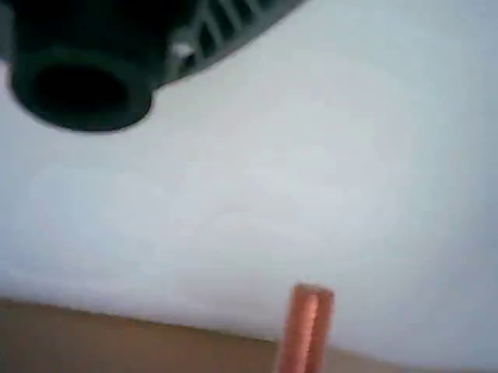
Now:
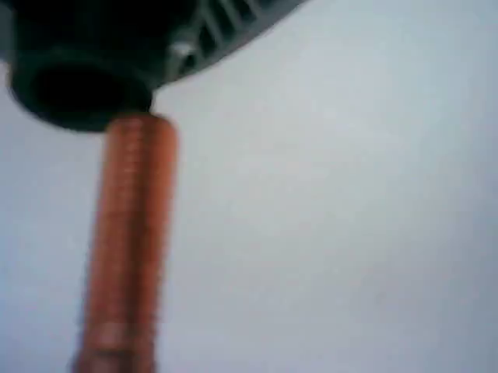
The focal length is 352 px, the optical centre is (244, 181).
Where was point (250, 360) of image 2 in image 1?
out of view
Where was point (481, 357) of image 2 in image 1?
out of view
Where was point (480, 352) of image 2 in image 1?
out of view
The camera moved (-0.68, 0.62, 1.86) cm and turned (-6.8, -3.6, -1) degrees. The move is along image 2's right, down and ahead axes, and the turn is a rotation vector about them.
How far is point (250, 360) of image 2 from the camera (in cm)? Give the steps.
Match in image 1: out of view, so can't triangulate
Depth ≈ 18.7 cm
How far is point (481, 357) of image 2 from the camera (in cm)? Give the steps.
Match in image 1: out of view, so can't triangulate
Depth ≈ 16.5 cm
